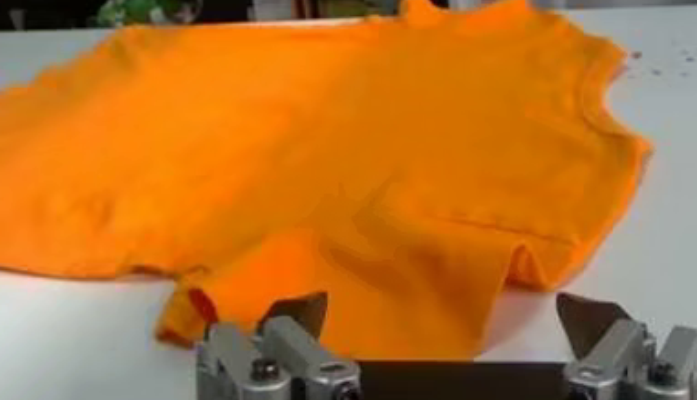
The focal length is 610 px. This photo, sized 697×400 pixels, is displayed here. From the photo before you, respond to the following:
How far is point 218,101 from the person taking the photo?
0.514 m

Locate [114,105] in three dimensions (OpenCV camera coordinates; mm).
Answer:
(-199, -82, 538)

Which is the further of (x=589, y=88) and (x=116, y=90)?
(x=116, y=90)

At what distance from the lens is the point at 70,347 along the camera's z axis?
280 mm

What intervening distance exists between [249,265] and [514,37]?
38.2 cm

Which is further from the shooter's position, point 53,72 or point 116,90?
point 53,72

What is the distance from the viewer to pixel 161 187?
1.288 feet

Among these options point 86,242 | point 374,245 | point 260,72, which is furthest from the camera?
point 260,72

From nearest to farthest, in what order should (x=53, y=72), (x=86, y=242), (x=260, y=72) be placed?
1. (x=86, y=242)
2. (x=260, y=72)
3. (x=53, y=72)

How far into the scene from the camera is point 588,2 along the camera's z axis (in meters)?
1.747

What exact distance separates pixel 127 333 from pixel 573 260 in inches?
7.91

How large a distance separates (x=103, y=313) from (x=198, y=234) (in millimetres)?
64

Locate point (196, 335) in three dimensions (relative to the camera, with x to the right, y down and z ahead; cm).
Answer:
(-6.3, 5.6, 26.5)

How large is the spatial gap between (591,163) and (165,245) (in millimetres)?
240

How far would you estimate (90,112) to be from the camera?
0.532 metres

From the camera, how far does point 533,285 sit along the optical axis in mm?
261

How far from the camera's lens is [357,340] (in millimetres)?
269

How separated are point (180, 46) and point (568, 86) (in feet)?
1.390

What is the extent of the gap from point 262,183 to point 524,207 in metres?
0.161

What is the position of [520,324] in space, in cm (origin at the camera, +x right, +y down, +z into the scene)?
(7.2, 5.2, 24.8)

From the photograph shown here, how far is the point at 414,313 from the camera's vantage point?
0.840ft

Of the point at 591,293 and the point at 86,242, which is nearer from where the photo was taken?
the point at 591,293

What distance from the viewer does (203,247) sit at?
1.078 ft
